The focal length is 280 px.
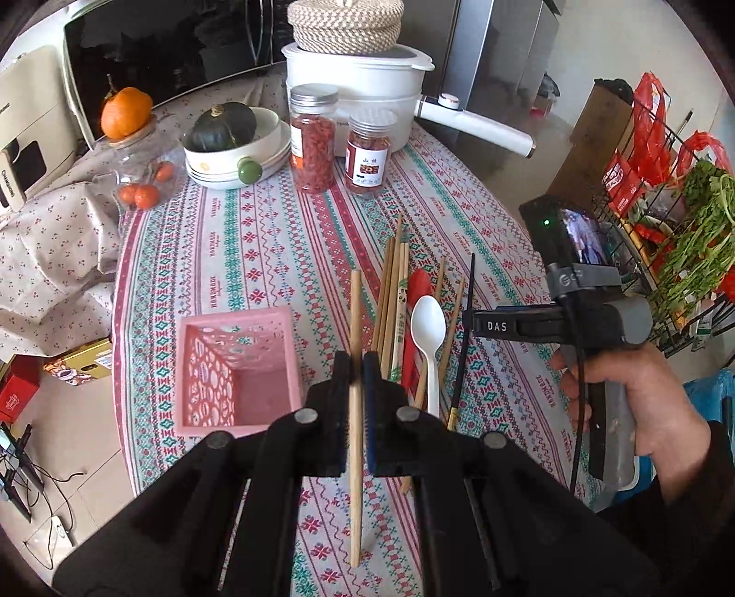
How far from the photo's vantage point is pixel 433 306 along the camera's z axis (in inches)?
10.48

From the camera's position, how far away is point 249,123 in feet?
1.087

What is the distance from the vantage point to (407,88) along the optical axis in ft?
1.069

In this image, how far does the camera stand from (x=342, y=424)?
0.252 ft

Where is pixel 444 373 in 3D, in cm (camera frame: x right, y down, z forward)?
(8.5, 8.0, 25.1)

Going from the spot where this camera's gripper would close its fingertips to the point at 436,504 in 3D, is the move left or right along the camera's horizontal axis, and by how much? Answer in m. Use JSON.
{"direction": "right", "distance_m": 0.018}

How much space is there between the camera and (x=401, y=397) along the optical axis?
0.295 feet

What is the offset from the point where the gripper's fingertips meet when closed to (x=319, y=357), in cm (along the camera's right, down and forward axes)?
(-3.4, 2.9, 12.7)

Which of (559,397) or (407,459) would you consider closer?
(407,459)

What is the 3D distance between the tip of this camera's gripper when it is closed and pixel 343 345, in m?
0.136

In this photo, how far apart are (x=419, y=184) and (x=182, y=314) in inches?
14.73

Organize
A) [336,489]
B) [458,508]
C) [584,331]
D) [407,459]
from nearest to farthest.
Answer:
1. [458,508]
2. [407,459]
3. [584,331]
4. [336,489]

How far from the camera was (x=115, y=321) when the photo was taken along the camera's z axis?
0.803 ft

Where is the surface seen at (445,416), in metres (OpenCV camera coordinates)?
(0.082, 0.116, 0.231)

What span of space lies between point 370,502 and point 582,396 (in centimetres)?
18.1

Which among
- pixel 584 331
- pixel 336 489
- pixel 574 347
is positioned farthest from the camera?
pixel 336 489

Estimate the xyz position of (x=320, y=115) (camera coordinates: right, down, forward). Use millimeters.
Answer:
(-40, -203, 285)

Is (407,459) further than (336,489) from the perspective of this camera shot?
No

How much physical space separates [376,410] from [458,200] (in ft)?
1.284

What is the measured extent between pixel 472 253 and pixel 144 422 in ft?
1.394

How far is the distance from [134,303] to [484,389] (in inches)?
15.74

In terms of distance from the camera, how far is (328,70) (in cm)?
28.9

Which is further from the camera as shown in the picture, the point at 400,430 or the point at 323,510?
the point at 323,510

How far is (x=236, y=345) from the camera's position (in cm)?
19.2

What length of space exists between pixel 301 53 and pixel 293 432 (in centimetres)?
42.3

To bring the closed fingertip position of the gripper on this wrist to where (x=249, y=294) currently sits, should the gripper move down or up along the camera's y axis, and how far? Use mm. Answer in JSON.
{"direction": "up", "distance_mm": 29}

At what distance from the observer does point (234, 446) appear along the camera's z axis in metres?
0.067
